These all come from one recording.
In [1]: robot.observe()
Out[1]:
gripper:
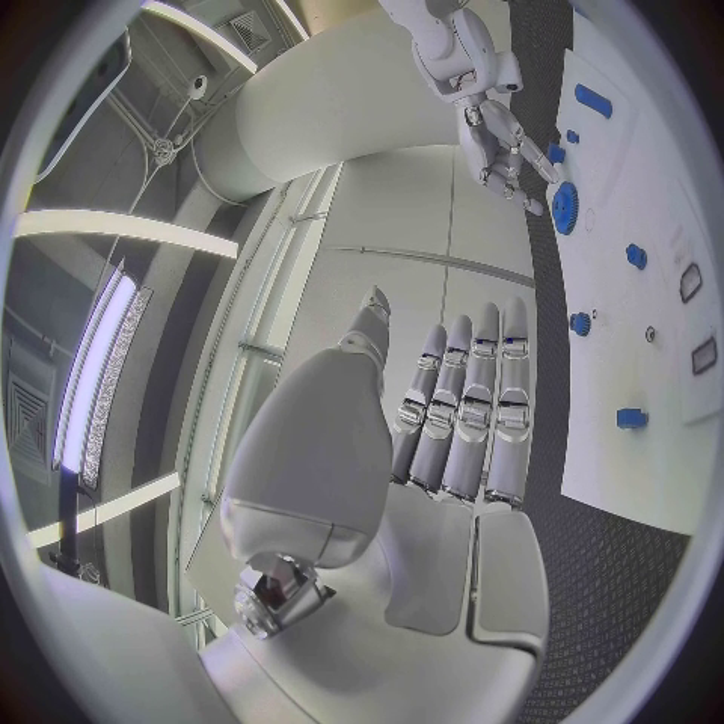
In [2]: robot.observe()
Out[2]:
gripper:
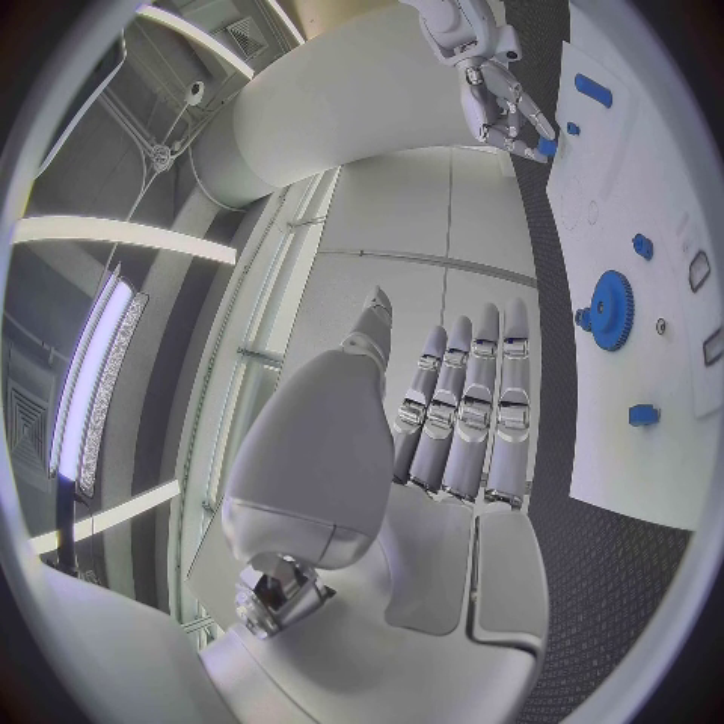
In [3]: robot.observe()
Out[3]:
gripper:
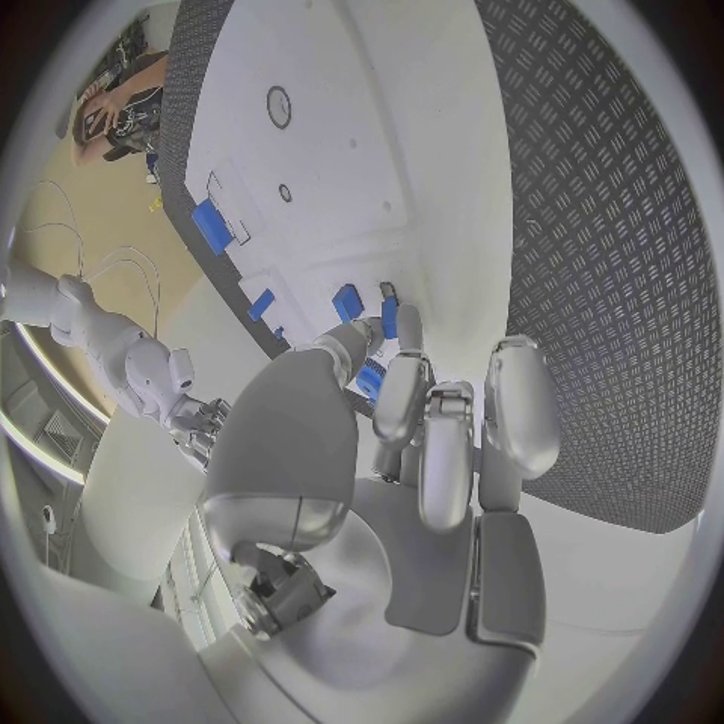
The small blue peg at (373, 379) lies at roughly 0.8 ft from the camera.
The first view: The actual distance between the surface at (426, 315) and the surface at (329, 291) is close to 2.0 ft.
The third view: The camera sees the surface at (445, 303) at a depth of 0.4 ft.
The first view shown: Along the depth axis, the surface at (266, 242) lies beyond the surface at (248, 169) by 2.0 ft.
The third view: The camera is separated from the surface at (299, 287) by 0.7 ft.
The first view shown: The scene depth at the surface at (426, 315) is 3.4 ft.
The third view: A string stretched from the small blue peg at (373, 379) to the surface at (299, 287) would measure 0.4 ft.
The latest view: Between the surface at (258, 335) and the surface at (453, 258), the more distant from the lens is the surface at (258, 335).
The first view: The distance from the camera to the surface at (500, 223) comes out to 3.3 ft.
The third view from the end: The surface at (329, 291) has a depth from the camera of 4.0 ft.
